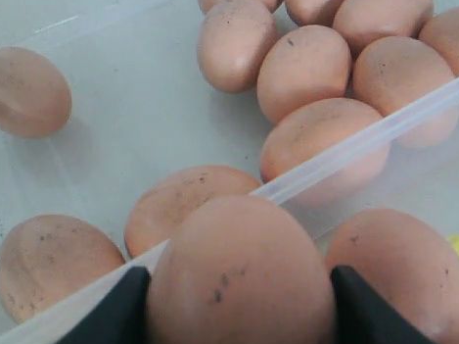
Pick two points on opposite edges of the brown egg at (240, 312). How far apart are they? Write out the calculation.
Real size ≈ 3.7 cm
Edge pixels: (147, 312), (335, 312)
Size in pixels = 335 − 147 = 188 px
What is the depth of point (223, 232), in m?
0.093
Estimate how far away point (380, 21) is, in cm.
23.9
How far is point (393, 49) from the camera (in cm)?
21.9
